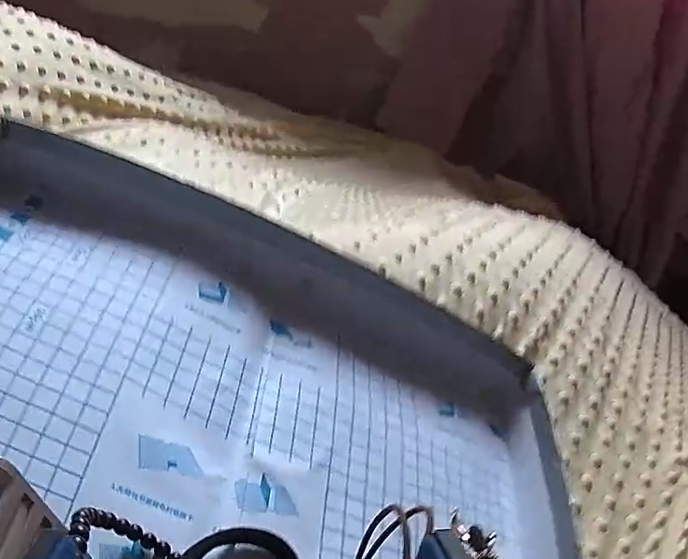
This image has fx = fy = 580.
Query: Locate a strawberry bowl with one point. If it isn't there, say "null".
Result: null
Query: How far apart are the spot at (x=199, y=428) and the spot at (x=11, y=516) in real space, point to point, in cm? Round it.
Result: 12 centimetres.
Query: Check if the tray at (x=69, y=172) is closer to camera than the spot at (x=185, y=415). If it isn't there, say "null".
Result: No.
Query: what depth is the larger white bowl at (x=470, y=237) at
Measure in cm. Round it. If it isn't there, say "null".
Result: null
